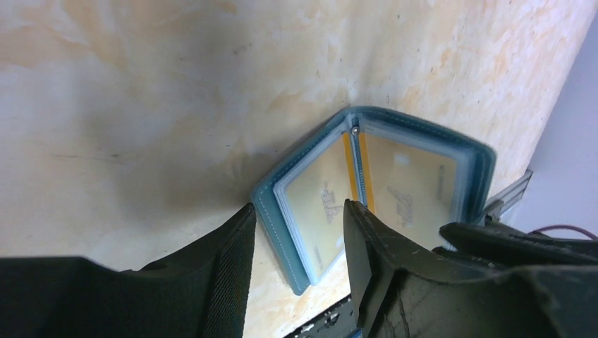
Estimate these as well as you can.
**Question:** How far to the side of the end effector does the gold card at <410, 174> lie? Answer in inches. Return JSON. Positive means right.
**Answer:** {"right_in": 2.3}

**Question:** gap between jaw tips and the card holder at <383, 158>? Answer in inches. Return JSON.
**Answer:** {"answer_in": 2.4}

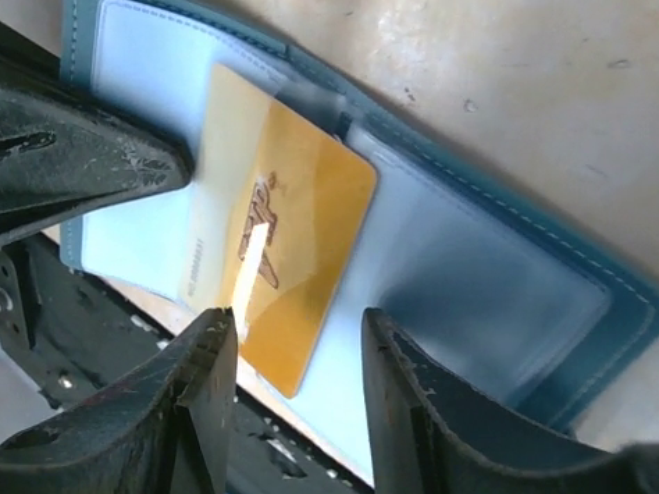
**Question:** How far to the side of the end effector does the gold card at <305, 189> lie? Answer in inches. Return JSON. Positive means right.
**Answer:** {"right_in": 0.1}

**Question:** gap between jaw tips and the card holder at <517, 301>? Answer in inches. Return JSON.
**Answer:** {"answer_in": 2.1}

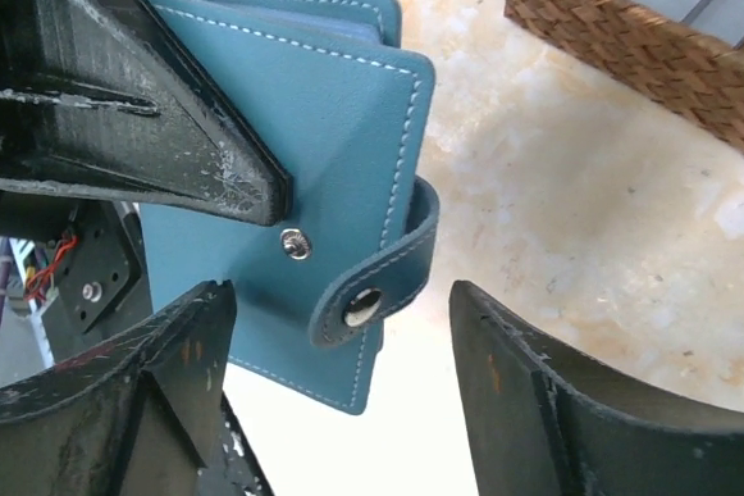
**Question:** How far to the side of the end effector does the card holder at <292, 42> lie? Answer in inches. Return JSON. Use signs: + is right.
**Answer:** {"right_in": -0.3}

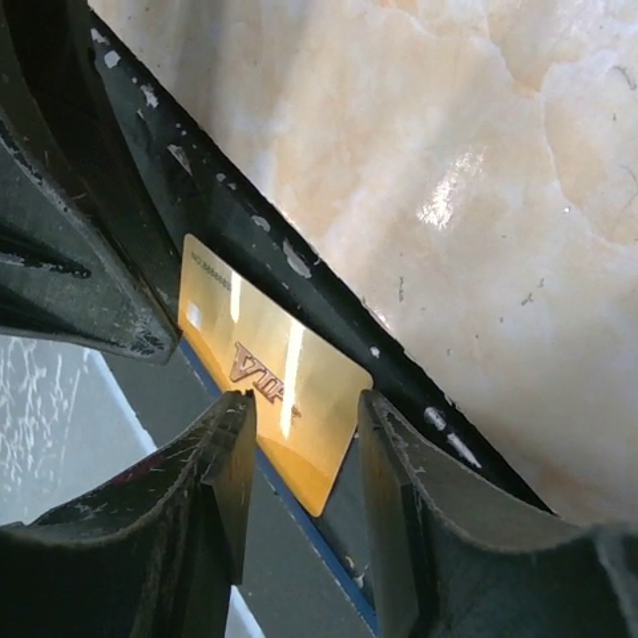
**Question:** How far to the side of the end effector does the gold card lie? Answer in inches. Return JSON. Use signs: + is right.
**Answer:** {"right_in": -0.5}

